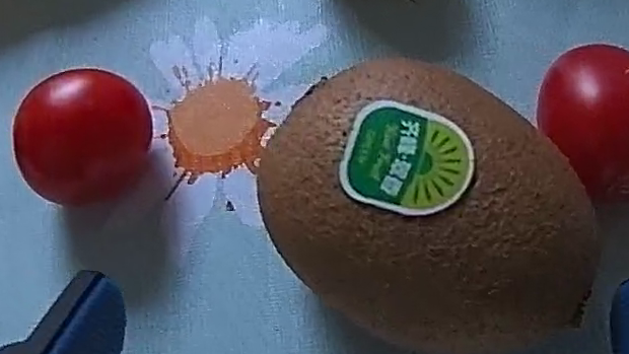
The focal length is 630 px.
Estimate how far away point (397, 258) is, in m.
0.09
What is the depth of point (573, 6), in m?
0.15
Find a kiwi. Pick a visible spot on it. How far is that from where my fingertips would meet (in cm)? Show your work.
Where the fingertips would meet: at (368, 282), depth ≈ 12.9 cm
Kiwi: at (471, 253), depth ≈ 9.3 cm
Forward = object depth - fingertip depth = 9.3 - 12.9 = -3.6 cm
Right of the fingertips ≈ 1.5 cm
Down from the fingertips ≈ -1.5 cm
Straight-line distance = sqrt(forward^2 + right^2 + down^2) = sqrt((-3.6)^2 + 1.5^2 + (-1.5)^2) = 4.2 cm
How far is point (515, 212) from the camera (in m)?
0.09
